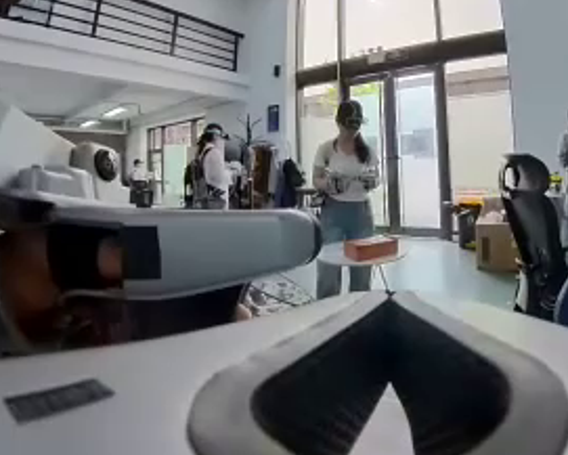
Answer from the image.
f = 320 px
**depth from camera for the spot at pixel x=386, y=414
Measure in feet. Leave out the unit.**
1.9

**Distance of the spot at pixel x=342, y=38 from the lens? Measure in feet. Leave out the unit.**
13.8

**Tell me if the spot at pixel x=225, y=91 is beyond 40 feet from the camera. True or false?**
False.

